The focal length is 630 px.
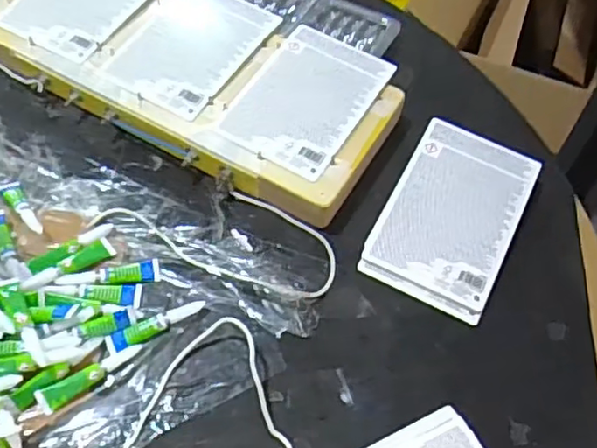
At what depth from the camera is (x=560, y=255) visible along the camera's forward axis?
1.899 ft

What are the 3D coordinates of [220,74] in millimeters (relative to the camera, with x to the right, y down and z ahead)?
(-77, -147, 624)

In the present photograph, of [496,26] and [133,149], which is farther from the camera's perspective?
[496,26]

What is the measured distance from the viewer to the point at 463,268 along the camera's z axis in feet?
1.817

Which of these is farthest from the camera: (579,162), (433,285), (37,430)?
(579,162)

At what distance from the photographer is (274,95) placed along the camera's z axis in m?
0.610

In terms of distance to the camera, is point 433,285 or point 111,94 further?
point 111,94

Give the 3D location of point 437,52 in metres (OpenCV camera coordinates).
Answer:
(0.155, -0.190, 0.694)

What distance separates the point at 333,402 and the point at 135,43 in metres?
0.404

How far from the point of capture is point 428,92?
69.8 centimetres

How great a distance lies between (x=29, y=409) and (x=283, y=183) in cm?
27.3

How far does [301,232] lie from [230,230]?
0.215 ft

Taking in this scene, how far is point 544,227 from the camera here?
586mm

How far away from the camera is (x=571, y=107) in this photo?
0.985 meters

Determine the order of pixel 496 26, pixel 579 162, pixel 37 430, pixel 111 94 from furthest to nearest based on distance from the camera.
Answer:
pixel 496 26 > pixel 579 162 > pixel 111 94 > pixel 37 430

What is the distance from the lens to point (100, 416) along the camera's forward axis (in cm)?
48.5

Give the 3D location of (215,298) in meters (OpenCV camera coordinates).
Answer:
(-0.071, 0.064, 0.541)

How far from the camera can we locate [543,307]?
0.545 m

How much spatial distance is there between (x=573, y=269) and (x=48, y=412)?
0.463 m

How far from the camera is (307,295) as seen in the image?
54.2 centimetres

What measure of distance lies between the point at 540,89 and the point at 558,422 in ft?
2.408

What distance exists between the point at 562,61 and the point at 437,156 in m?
0.860

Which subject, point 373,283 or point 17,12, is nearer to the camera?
point 373,283
